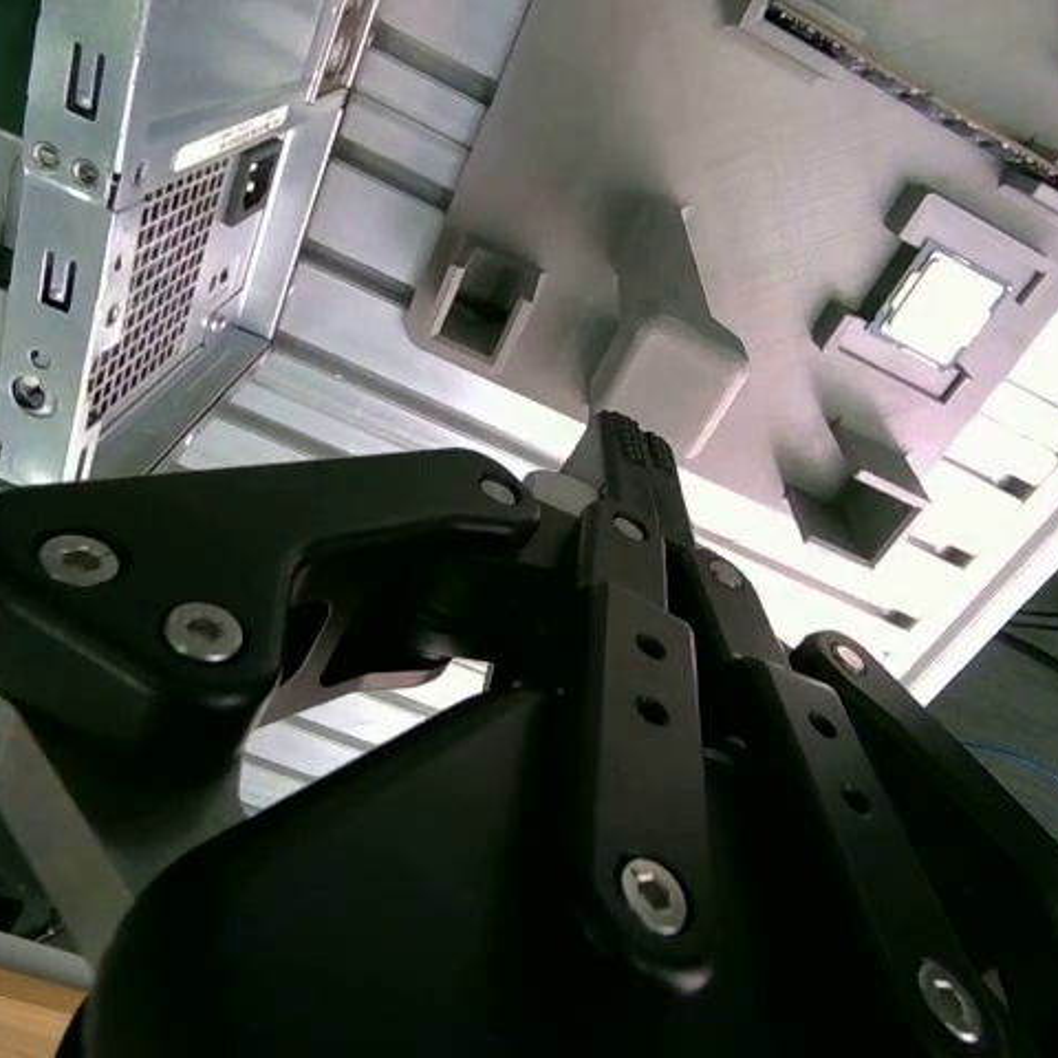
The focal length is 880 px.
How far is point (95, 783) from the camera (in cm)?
7.0
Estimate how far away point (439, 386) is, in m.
0.357
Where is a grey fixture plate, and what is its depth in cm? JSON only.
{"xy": [629, 100], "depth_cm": 29.3}
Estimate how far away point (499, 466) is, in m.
0.124
